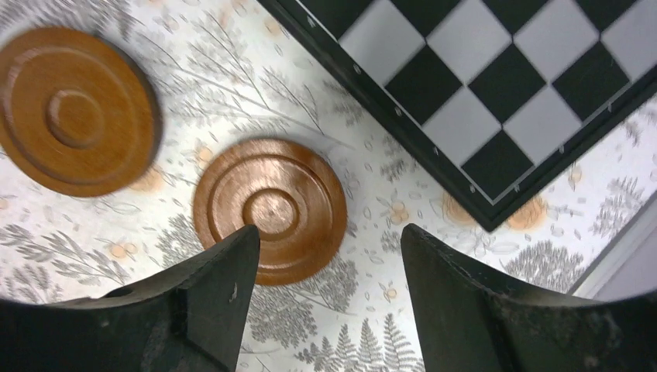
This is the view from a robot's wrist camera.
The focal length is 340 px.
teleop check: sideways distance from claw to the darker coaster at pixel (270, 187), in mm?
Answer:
Left: 42 millimetres
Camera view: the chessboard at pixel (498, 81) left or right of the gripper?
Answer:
Right
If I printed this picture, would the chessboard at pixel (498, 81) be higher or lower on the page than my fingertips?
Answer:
Higher
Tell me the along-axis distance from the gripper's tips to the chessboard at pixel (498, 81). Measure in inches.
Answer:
3.8 inches
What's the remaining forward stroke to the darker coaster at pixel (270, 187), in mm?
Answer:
70 millimetres
